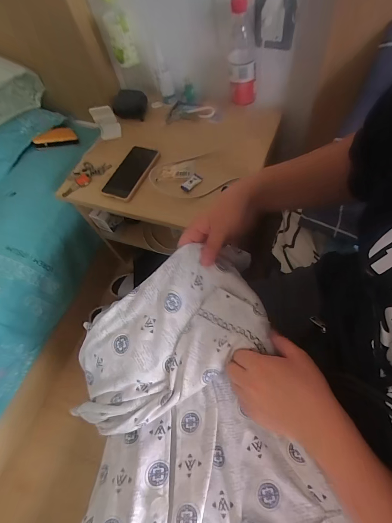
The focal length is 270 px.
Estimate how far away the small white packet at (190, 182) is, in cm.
62.9
